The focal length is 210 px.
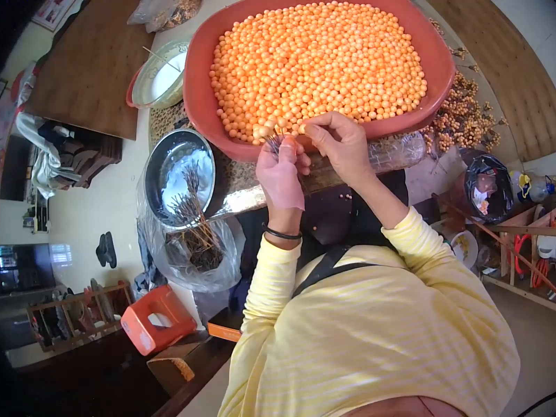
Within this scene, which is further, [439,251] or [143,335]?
[143,335]

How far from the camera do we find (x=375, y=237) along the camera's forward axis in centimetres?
43.6

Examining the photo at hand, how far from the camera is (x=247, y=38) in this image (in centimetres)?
34.2

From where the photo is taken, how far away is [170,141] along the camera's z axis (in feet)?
1.388

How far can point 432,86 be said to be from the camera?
270mm

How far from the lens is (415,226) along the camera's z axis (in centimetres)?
28.8

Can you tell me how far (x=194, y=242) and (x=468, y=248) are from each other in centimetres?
115.2

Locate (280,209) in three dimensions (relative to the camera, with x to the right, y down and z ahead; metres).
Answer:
(0.004, 0.002, 0.295)

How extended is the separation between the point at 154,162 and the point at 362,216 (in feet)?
1.642

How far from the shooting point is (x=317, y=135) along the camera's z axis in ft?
0.937

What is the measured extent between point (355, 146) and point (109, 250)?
168.0cm

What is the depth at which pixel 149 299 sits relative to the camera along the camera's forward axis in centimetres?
87.6

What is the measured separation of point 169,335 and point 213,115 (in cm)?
102.2

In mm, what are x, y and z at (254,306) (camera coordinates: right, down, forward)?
(-42, 166, 334)

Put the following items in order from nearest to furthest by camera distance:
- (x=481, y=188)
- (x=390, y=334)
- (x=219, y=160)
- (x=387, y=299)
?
(x=390, y=334) → (x=387, y=299) → (x=219, y=160) → (x=481, y=188)

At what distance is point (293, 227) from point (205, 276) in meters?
0.645

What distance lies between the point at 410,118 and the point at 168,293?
121.2cm

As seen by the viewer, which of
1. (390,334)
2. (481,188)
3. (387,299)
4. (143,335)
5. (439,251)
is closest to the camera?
(390,334)

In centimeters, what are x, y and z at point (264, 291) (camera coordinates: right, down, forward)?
(-2.4, 13.4, 32.9)

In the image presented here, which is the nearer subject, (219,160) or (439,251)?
(439,251)

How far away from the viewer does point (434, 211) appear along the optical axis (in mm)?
681

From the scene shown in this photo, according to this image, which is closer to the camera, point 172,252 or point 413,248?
point 413,248

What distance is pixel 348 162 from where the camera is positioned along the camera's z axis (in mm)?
279
